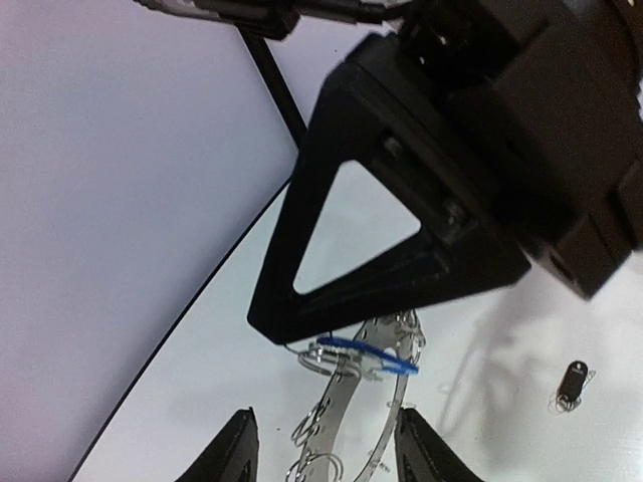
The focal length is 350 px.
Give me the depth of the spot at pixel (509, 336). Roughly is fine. Its depth is about 0.33 m.
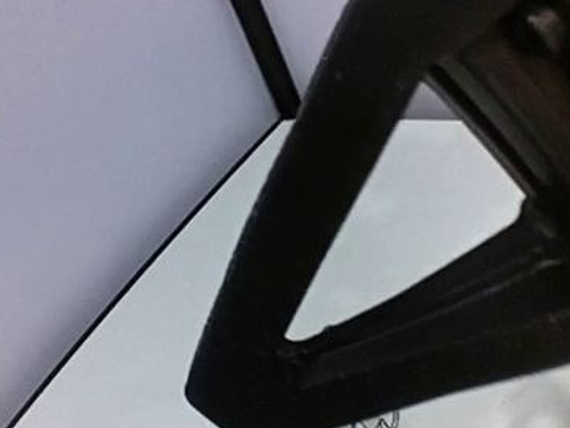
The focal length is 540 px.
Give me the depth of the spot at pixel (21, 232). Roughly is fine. Its depth is about 0.54 m.
